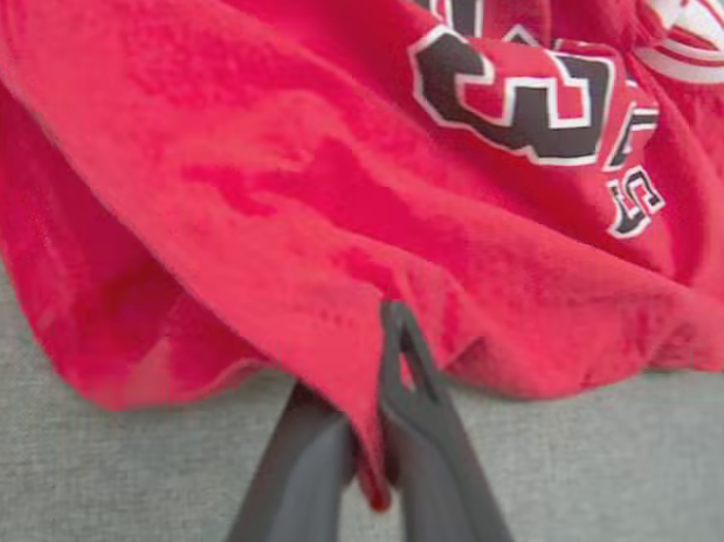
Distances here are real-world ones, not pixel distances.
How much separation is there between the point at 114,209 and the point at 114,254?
0.062ft

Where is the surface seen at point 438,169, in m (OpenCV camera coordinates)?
(0.026, -0.035, 0.196)

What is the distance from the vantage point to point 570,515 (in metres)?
0.194

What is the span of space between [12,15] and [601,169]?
19.4 cm

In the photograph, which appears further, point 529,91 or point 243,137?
point 529,91

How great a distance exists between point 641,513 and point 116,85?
23.0 centimetres

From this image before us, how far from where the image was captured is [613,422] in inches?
8.46

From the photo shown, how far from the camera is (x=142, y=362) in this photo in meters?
0.131

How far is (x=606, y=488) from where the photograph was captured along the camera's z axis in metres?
0.206

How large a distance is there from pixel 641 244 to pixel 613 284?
41mm

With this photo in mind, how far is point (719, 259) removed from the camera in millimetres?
254

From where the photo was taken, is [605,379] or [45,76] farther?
[605,379]

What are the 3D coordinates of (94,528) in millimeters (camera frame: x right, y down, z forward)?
(-61, 58, 125)

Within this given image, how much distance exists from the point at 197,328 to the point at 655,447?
19.1 centimetres

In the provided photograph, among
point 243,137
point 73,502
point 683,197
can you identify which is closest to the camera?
point 73,502

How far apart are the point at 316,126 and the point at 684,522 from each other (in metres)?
0.211

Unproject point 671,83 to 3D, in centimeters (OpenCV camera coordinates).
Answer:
(14.9, -9.1, 27.7)

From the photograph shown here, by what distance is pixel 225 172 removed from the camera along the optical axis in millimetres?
148

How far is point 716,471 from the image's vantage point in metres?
0.242

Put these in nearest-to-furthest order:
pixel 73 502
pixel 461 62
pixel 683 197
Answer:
pixel 73 502 < pixel 461 62 < pixel 683 197

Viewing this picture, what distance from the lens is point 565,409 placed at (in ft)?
0.669

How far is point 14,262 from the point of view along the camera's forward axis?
13.1cm

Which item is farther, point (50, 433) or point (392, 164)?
point (392, 164)
